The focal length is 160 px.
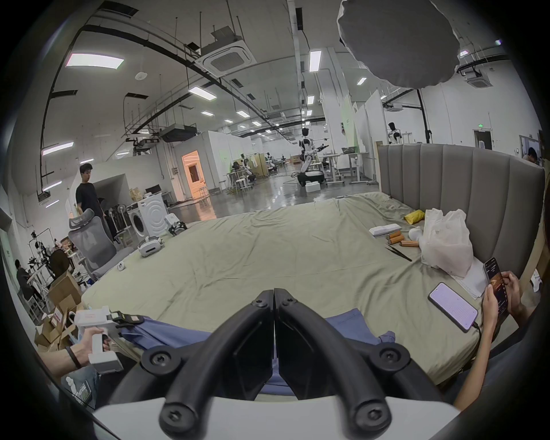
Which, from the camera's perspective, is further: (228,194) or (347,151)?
(228,194)

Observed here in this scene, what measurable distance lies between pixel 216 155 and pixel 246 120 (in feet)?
7.765

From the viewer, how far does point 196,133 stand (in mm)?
6492

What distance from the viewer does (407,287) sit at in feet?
1.050

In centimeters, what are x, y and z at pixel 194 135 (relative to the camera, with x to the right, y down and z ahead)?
(-385.6, -405.1, 652.5)

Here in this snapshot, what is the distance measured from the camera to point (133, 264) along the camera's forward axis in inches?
31.45

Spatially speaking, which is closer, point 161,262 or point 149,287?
point 149,287

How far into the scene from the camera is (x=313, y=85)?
205.23 inches

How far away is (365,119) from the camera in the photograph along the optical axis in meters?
2.729

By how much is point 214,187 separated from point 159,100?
16.349ft

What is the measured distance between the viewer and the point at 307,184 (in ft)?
11.937

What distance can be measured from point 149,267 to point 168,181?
7750mm

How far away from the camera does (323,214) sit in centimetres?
92.6

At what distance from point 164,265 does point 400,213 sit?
49.61 inches

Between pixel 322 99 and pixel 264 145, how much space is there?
3.395 meters

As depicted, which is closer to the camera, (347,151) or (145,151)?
(347,151)

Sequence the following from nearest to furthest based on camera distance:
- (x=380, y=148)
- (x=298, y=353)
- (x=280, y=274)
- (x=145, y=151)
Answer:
(x=298, y=353) < (x=280, y=274) < (x=380, y=148) < (x=145, y=151)

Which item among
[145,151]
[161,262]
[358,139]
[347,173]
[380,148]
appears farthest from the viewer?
[145,151]

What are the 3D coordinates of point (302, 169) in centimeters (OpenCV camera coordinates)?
(73.1, -135.8, 416.2)

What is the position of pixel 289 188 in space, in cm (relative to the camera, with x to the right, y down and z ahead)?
(40.6, -91.0, 454.7)

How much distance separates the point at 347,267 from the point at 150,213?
306.8 cm

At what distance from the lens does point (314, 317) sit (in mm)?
70

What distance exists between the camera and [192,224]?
135.2cm
